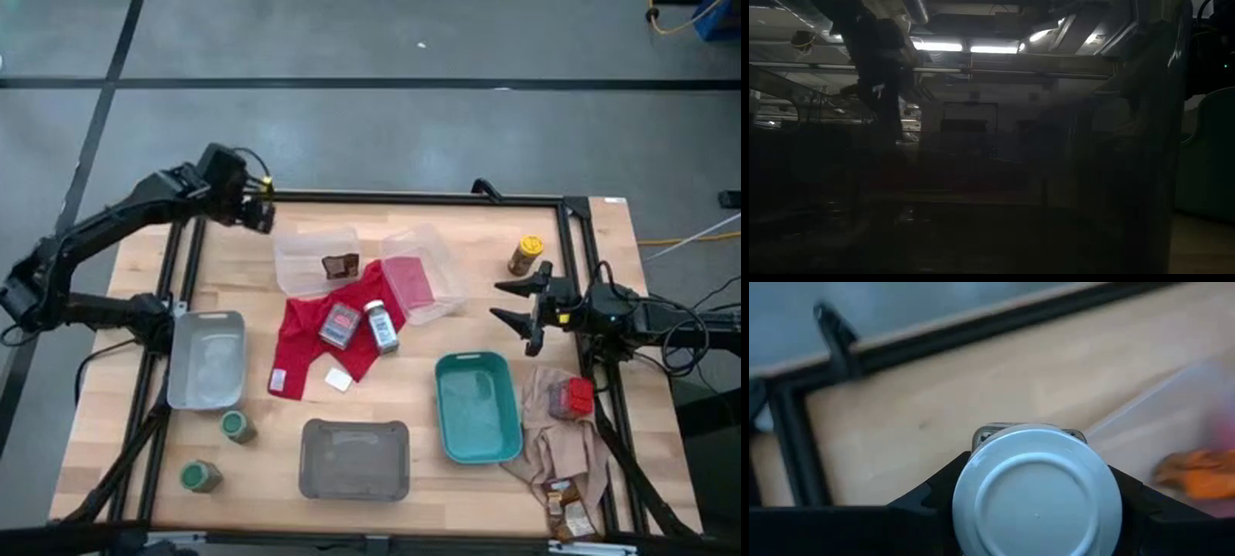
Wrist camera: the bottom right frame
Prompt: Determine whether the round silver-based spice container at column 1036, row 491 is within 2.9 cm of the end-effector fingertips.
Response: no

